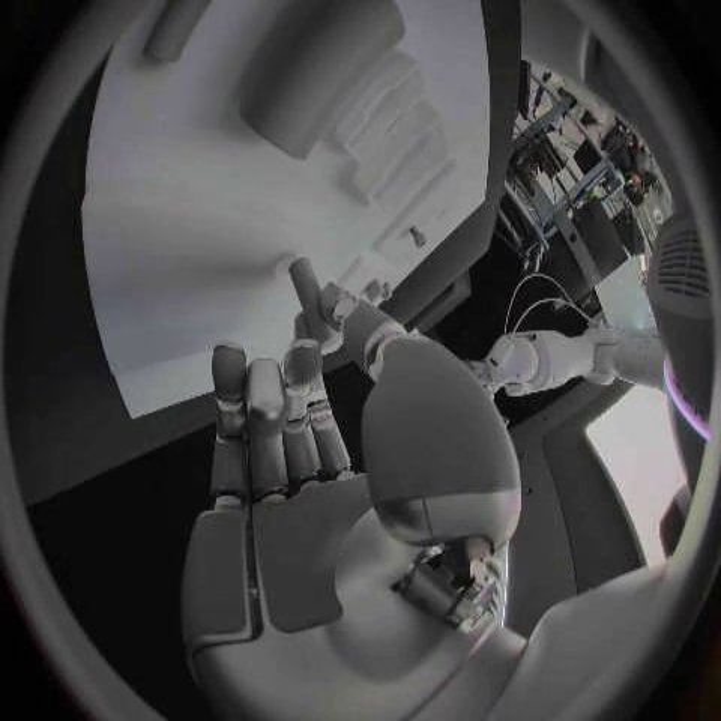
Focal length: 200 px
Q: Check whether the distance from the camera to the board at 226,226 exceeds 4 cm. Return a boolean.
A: True
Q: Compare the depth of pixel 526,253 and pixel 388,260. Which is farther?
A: Pixel 526,253
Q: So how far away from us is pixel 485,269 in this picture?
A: About 244.2 cm
